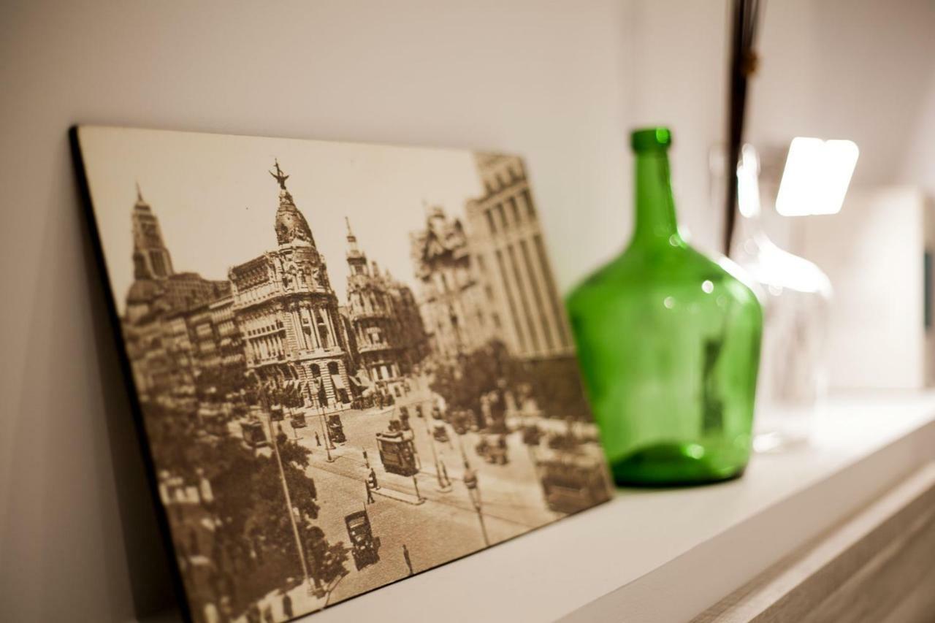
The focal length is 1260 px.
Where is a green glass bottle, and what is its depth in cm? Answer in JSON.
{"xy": [668, 344], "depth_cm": 106.1}
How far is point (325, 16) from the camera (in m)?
0.94
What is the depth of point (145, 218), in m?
0.81
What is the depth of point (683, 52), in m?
1.34
